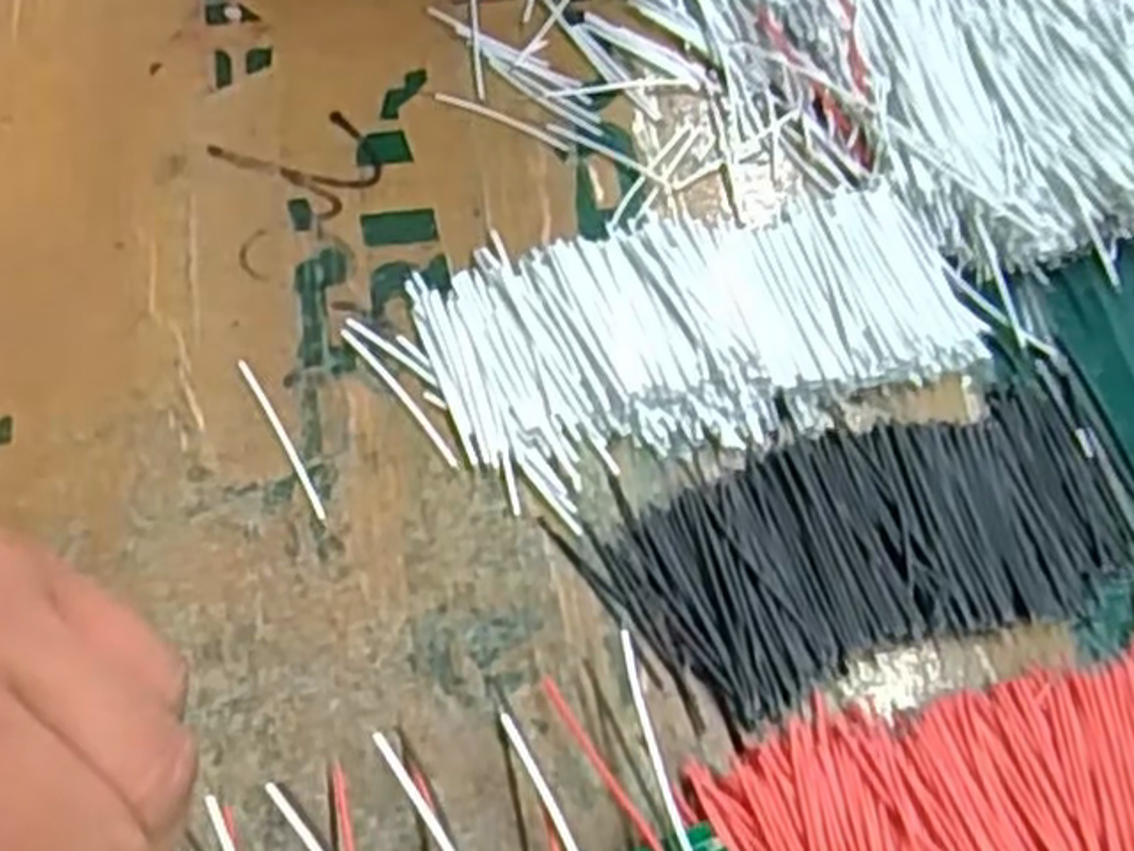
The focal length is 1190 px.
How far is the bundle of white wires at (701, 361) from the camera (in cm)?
28.1
